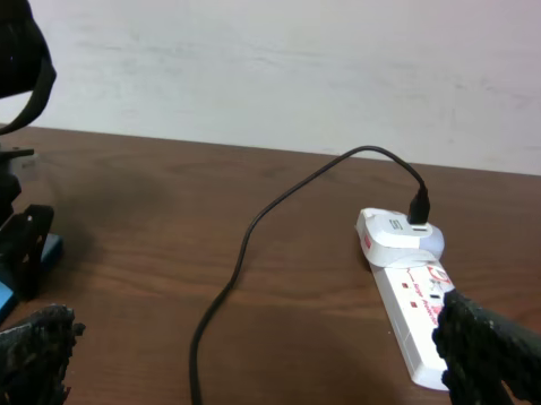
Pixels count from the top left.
**Sorting detections by x descending, would the black plug come after or before an object sitting exactly at the image centre?**
Before.

**Mirror this picture across its horizontal midline: is the power strip now left or right of centre?**
Right.

